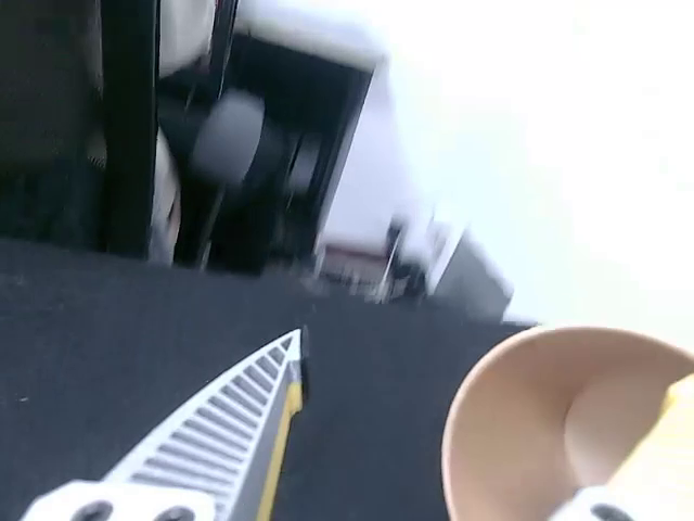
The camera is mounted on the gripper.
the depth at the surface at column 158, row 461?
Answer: ~0.084m
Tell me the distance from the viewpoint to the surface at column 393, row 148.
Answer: ~1.441m
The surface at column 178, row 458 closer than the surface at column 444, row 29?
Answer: Yes
